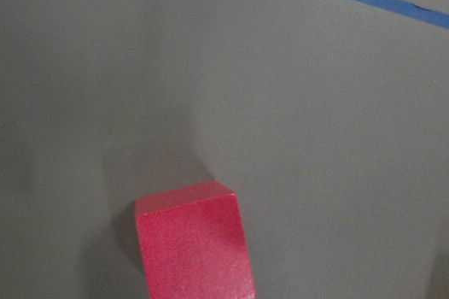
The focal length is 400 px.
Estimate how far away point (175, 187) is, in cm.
23.5
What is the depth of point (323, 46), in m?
0.253
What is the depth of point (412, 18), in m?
0.261
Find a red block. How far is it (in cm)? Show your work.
Location: (195, 256)
Edge pixels: (143, 257), (244, 237)
Size in the image = √((244 - 143)² + (257 - 237)²) = 103 px
True size ≈ 4.8 cm
Distance from the camera = focal length · true size / size in the image = 400 · 4.8 / 103 = 18.6 cm
